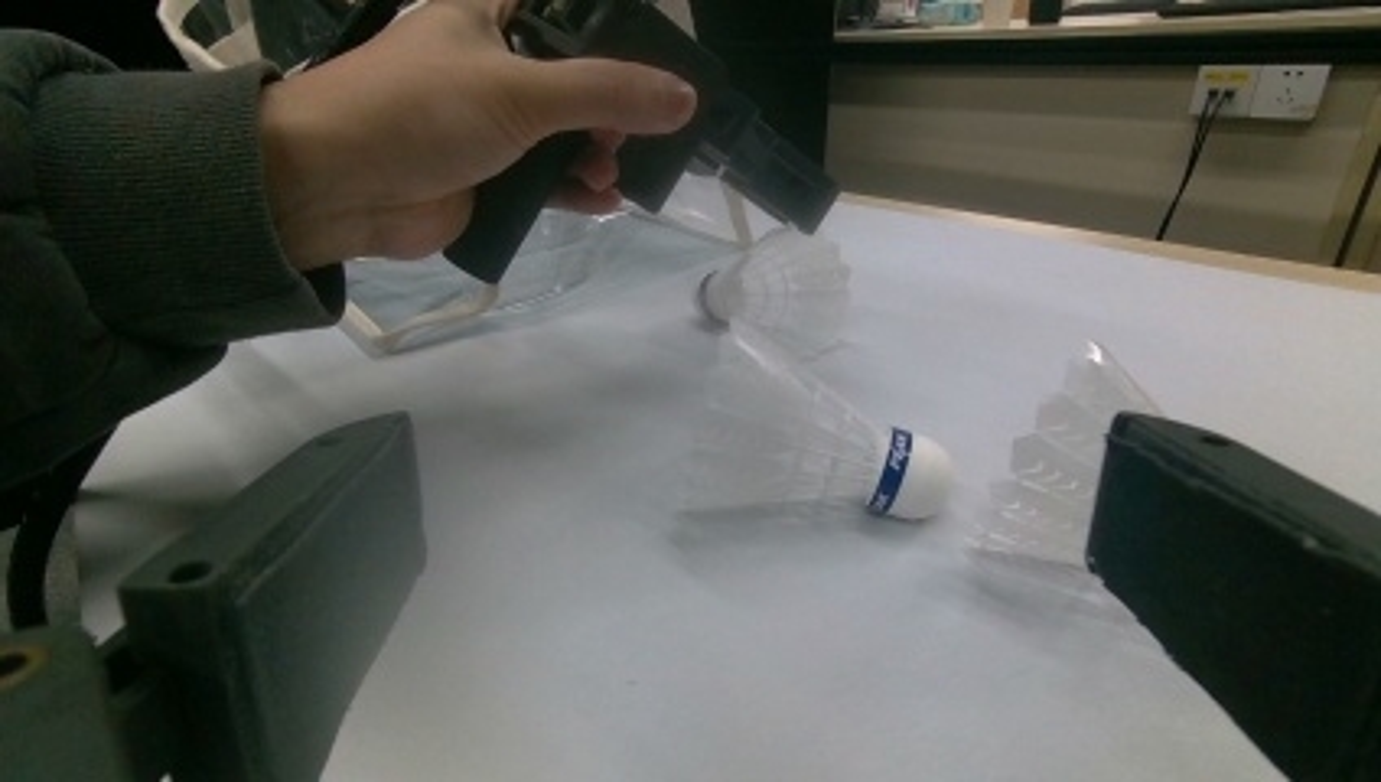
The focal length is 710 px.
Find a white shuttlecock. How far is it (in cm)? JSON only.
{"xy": [780, 291], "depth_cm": 32.9}
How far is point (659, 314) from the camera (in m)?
0.380
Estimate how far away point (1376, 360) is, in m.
0.282
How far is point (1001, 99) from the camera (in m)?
1.429
